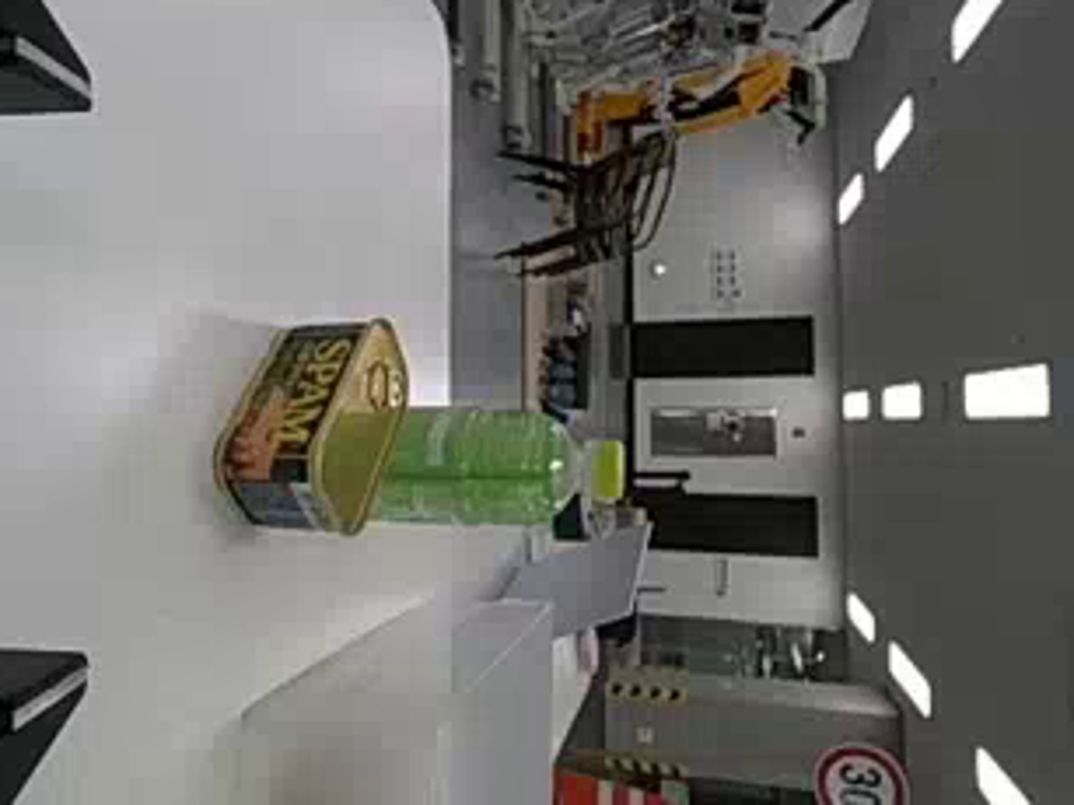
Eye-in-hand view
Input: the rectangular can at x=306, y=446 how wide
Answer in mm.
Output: Just about 71 mm.
